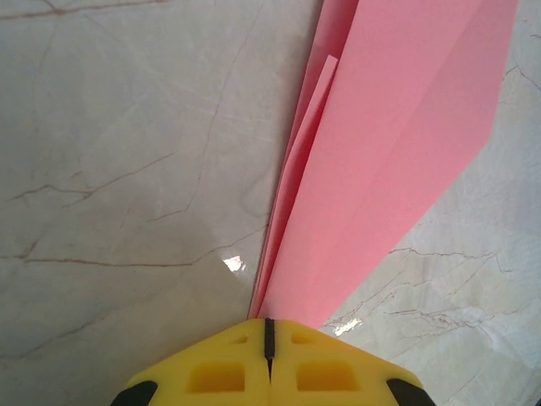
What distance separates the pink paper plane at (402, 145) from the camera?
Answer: The camera depth at the pink paper plane at (402, 145) is 11.1 cm.
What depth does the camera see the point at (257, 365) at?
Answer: Along the camera's viewing axis, the point at (257, 365) is 6.8 cm out.
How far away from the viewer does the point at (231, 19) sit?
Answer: Looking through the camera, the point at (231, 19) is about 7.3 cm away.
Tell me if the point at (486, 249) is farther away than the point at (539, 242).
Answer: No.
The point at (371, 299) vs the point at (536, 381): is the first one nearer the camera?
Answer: Yes.
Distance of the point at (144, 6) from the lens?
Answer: The camera depth at the point at (144, 6) is 6.3 cm.
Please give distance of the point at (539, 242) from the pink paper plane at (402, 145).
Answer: From the point at (539, 242) to the pink paper plane at (402, 145) it is 16.3 cm.
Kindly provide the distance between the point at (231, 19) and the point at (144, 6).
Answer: The actual distance between the point at (231, 19) and the point at (144, 6) is close to 1.7 cm.
